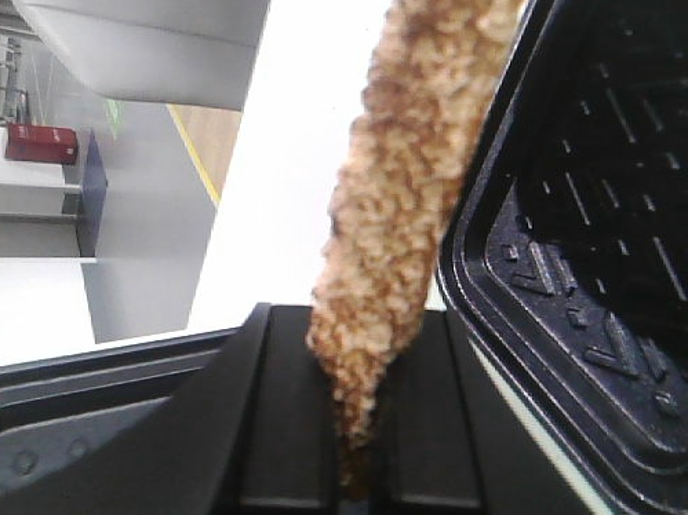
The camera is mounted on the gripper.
<question>Figure out the depth difference between point 84,33 and the closer point 628,422
Roughly is fine.</question>
<answer>around 96 centimetres</answer>
<question>Figure out the depth difference between point 331,164 and the closer point 465,449
Roughly is fine.</question>
<answer>around 35 centimetres</answer>
<question>Figure out the depth difference between point 72,35 and the closer point 579,305
Roughly is fine.</question>
<answer>around 94 centimetres</answer>
